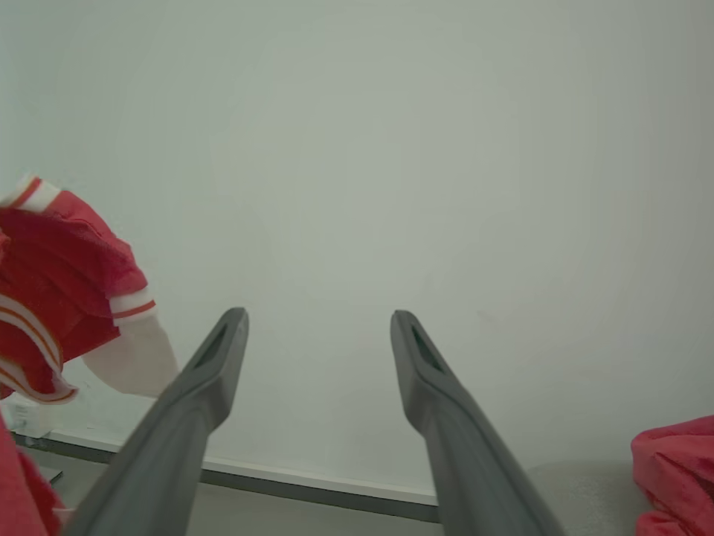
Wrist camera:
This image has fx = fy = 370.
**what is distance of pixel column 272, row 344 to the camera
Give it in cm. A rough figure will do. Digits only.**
66

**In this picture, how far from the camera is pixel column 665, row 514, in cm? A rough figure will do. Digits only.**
30

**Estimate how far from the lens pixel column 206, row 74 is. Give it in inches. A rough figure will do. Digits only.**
23

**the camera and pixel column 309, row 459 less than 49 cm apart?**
no

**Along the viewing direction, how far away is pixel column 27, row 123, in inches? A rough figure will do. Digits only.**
25

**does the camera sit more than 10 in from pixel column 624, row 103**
yes

